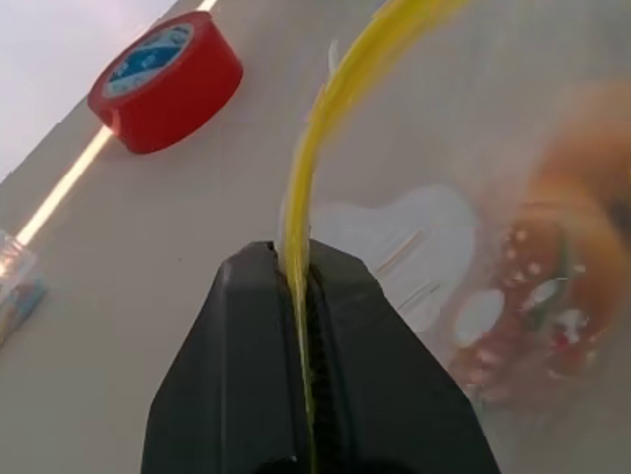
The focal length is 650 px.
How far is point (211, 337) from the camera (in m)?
0.072
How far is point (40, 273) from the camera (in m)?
0.419
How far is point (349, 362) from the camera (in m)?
0.066
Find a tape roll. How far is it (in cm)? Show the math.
Pixel: (161, 90)
Edge pixels: (111, 129), (223, 39)
Size in the image = √((223 - 111)² + (129 - 39)²) = 144 px
Actual size ≈ 10.1 cm
Distance = focal length · actual size / size in the image = 650 · 10.1 / 144 = 45.6 cm
